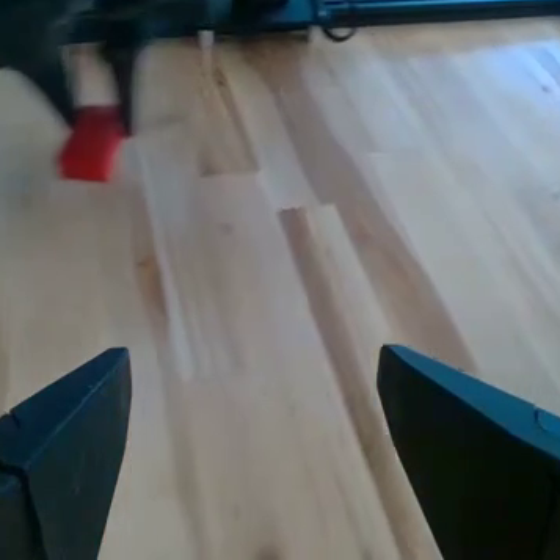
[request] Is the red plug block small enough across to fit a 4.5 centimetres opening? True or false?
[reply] true
